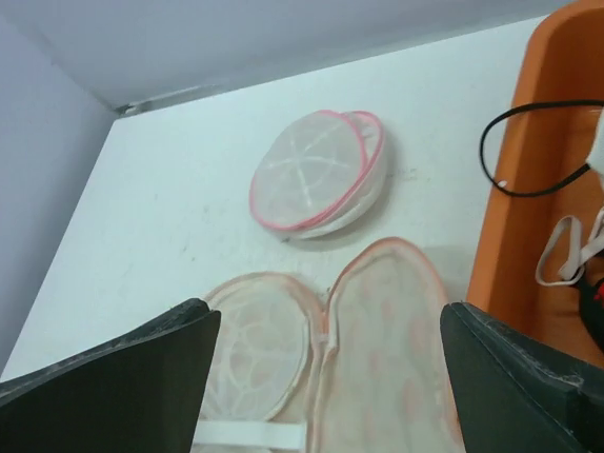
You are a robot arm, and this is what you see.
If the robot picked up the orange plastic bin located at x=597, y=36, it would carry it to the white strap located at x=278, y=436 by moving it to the left in the frame.
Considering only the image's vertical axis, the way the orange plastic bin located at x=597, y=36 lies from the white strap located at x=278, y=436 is up.
